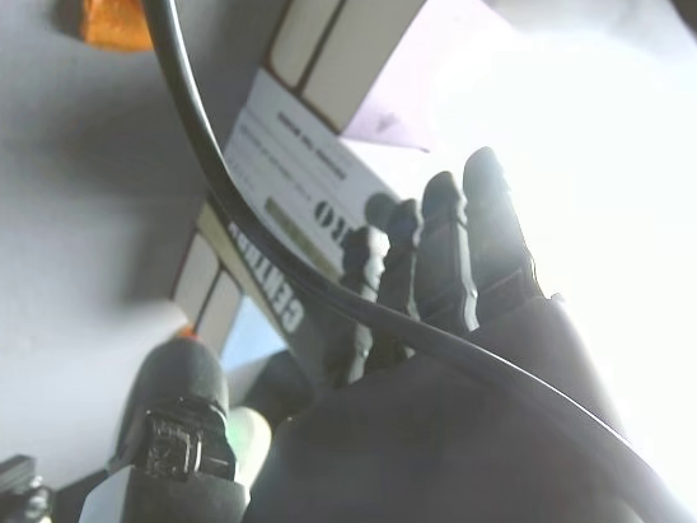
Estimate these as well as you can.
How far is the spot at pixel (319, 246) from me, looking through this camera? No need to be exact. The spot at pixel (319, 246) is at a depth of 30 centimeters.
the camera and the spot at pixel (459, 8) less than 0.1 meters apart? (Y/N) N
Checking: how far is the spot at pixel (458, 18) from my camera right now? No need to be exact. The camera is separated from the spot at pixel (458, 18) by 29 centimeters.
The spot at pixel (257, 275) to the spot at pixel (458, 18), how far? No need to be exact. The Euclidean distance from the spot at pixel (257, 275) to the spot at pixel (458, 18) measures 23 centimeters.
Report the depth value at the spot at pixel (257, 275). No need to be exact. The spot at pixel (257, 275) is at a depth of 33 centimeters.
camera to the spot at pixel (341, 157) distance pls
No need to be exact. The depth of the spot at pixel (341, 157) is 28 centimeters.
